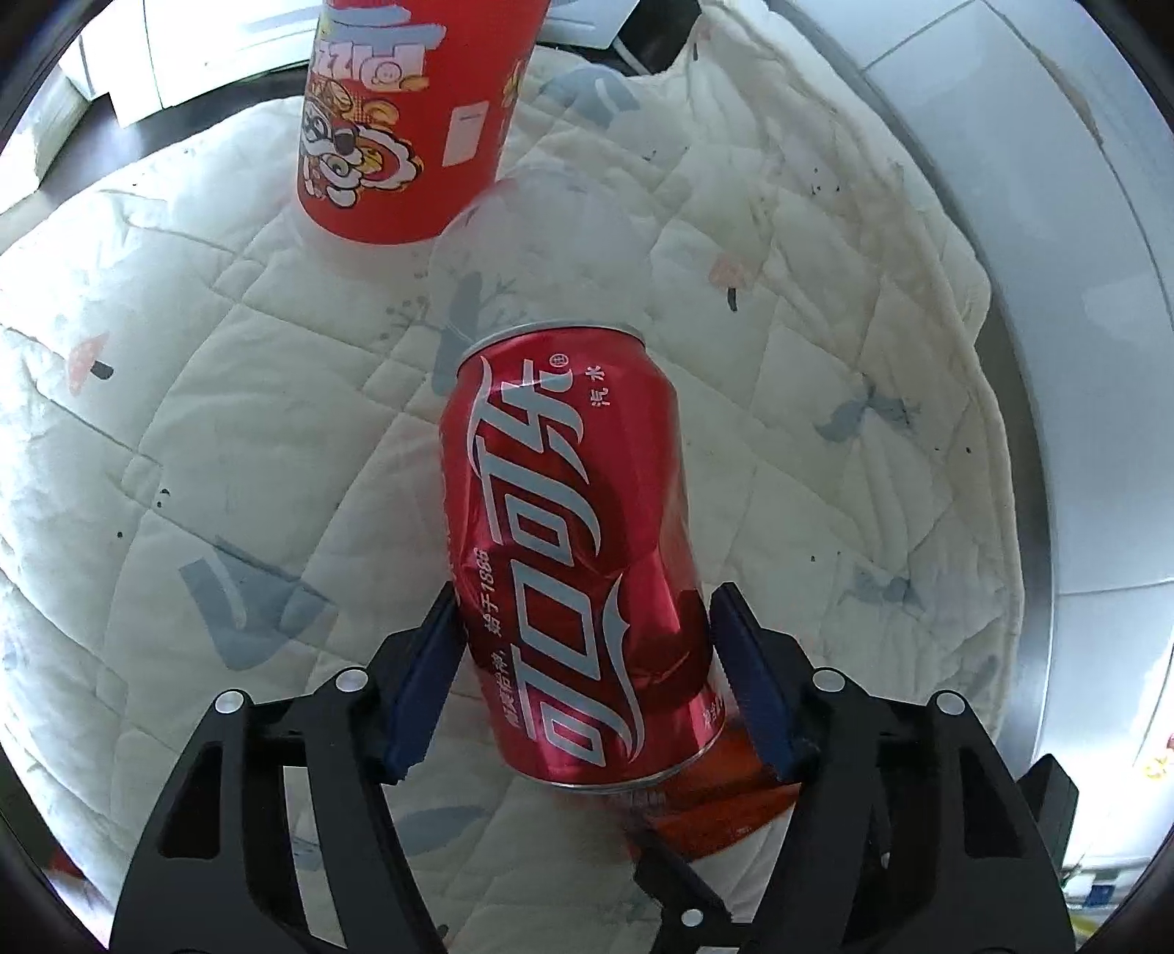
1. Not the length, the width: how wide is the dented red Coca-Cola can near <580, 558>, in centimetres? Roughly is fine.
6 centimetres.
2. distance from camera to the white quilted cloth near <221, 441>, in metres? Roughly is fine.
0.11 metres.
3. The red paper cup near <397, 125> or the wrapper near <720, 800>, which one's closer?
The red paper cup.
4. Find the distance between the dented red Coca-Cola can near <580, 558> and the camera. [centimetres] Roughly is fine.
10 centimetres.
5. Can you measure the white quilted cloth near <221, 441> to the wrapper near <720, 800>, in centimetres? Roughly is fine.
20 centimetres.
